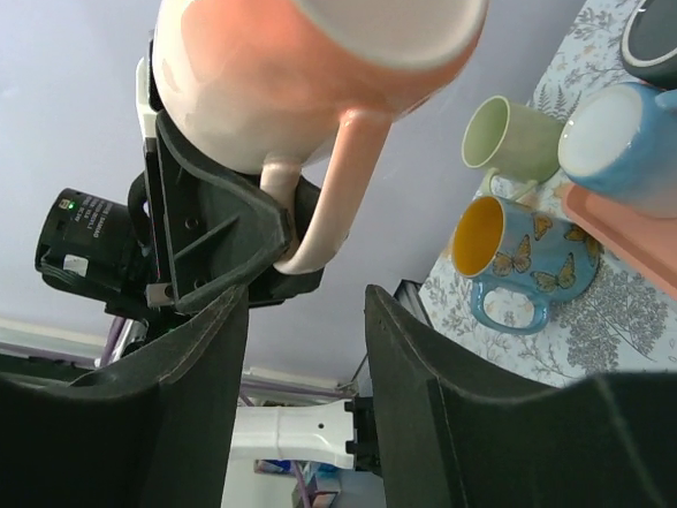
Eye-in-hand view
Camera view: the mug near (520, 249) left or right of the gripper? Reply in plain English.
Right, judging by the image.
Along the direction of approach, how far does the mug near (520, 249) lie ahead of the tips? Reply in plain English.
It's 0.175 meters.
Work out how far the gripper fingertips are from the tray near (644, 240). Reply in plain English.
0.368 meters away.
